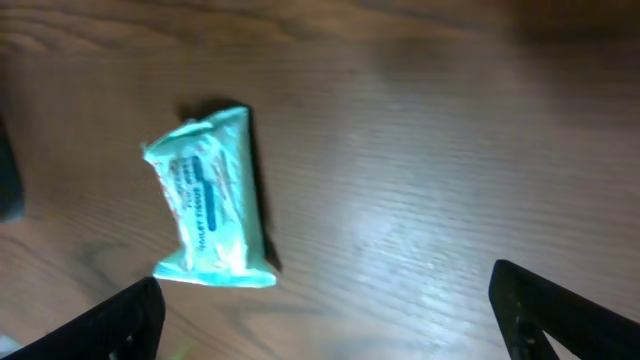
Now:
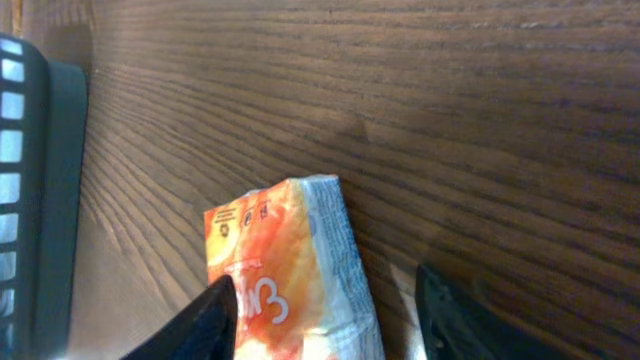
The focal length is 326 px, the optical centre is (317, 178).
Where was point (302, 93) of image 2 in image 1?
out of view
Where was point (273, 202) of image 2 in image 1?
out of view
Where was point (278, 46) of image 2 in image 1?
out of view
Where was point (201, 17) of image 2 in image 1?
out of view
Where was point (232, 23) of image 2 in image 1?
out of view
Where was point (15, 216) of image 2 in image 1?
out of view
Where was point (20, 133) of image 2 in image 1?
out of view
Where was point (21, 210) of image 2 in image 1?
out of view
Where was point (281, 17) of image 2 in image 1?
out of view
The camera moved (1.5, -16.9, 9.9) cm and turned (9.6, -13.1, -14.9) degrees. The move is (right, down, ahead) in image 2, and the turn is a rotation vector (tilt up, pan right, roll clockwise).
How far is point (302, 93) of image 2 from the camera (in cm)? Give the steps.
Same point in image 1: out of view, so can't triangulate
Depth ≈ 13.0 cm
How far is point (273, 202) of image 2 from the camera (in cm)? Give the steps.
Same point in image 1: out of view, so can't triangulate
Depth ≈ 9.6 cm
